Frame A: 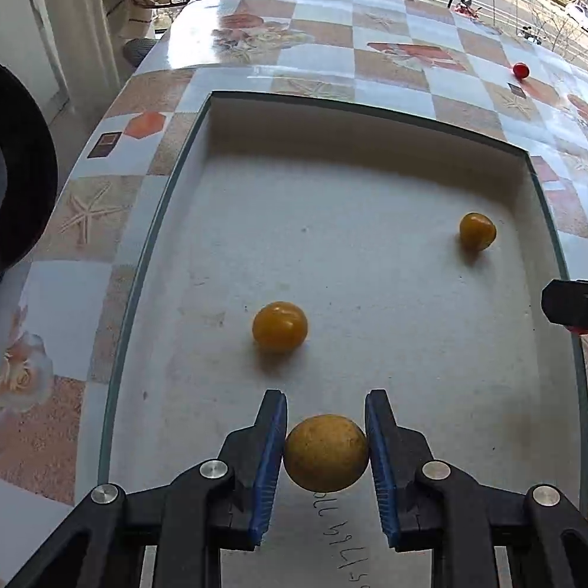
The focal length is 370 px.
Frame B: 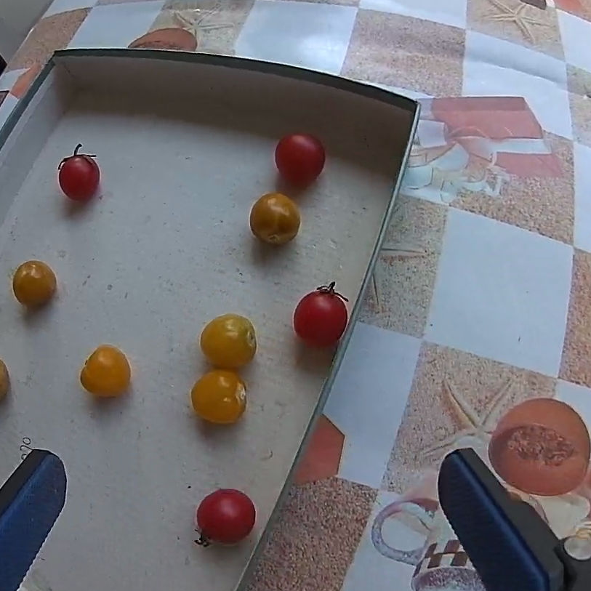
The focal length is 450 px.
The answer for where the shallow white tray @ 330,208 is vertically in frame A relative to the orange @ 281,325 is up.
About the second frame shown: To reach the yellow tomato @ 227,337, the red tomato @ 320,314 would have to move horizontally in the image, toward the left.
